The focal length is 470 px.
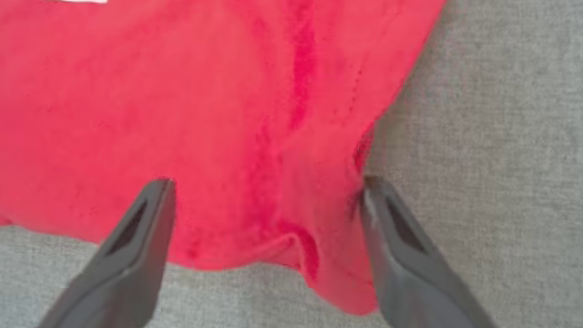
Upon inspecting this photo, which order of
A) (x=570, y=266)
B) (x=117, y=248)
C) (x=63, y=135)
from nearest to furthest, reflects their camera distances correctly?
(x=117, y=248) < (x=570, y=266) < (x=63, y=135)

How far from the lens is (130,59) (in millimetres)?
174

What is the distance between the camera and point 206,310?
15.7cm

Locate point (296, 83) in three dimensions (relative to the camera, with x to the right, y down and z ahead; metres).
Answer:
(0.002, -0.026, 0.150)

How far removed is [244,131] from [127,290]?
0.272 ft

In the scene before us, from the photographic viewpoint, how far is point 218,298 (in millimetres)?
156

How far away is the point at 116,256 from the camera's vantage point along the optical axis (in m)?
0.086

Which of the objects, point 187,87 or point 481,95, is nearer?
point 481,95

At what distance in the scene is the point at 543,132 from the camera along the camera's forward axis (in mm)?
136

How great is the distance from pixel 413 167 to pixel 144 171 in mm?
92

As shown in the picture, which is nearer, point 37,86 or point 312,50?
point 312,50

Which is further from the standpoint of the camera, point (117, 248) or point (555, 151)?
point (555, 151)

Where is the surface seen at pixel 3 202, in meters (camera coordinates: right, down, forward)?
(-0.110, 0.015, 0.177)

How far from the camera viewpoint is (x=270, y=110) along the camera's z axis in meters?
0.155

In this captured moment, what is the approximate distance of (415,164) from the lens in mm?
144

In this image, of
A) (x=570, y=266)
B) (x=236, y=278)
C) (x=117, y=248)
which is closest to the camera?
(x=117, y=248)

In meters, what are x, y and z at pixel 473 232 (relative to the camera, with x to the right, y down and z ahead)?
(0.053, 0.020, 0.138)

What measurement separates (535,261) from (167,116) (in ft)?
0.410

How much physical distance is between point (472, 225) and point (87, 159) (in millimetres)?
134

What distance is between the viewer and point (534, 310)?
13.0 cm

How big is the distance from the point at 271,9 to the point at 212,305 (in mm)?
101

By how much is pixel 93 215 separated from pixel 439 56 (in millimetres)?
130

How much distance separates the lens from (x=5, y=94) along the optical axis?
0.613ft
